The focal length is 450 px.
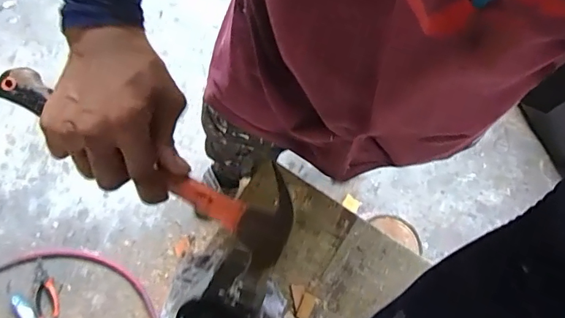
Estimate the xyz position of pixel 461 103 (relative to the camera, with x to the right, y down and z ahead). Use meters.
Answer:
(0.143, -0.044, 0.355)

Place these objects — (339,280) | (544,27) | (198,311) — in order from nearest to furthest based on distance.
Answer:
(544,27), (198,311), (339,280)

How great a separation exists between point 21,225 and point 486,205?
1.285 meters

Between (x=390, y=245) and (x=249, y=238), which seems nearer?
(x=249, y=238)

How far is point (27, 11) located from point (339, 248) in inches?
49.10

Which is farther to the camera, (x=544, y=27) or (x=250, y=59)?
(x=250, y=59)

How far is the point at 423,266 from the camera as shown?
74.5 centimetres

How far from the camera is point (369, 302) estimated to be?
0.735m

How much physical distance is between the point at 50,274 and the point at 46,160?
315mm

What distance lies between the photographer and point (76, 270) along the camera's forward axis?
1.283m

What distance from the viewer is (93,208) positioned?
131.7 centimetres

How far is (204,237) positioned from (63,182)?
0.433 meters

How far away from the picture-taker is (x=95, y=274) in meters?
1.292

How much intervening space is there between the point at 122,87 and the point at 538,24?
0.265m

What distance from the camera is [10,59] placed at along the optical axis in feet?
4.494

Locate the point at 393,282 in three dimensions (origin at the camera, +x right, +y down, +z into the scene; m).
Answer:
(0.178, 0.195, 0.739)

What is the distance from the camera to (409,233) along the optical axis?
3.331ft

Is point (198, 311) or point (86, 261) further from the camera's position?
point (86, 261)

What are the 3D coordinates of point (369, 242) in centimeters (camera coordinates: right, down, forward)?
(14.1, 13.3, 73.7)

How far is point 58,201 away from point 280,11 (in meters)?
1.197

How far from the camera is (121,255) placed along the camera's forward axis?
50.87 inches

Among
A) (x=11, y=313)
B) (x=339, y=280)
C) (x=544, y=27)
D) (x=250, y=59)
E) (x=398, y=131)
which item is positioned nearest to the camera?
(x=544, y=27)

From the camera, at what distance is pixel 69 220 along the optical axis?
1.313 m
